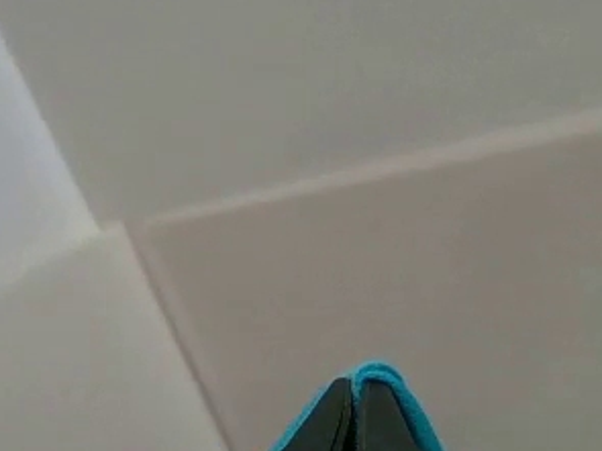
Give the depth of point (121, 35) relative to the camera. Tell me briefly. 842 millimeters from the camera.
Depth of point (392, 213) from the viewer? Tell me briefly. I'd say 722 millimeters.
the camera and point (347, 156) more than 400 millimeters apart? Yes.
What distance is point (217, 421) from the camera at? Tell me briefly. That's 1026 millimeters.
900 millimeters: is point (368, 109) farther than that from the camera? No.
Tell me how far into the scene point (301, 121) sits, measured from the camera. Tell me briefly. The depth is 753 millimeters.
